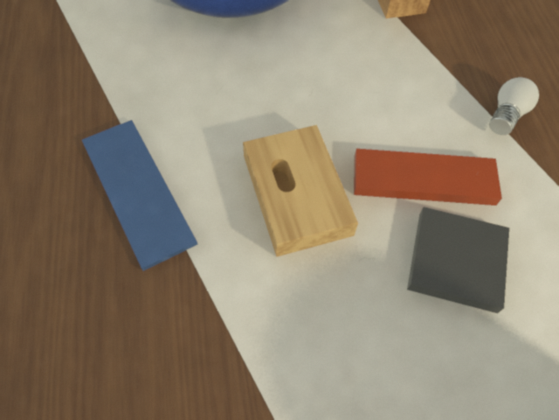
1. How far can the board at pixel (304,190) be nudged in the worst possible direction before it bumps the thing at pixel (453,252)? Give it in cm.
3.3 centimeters
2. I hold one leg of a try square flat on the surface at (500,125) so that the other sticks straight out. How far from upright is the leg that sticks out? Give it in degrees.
90°
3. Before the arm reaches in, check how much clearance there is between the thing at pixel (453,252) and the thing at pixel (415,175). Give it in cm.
0.9 centimeters
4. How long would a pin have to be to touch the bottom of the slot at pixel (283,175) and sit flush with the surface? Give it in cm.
1.3 centimeters
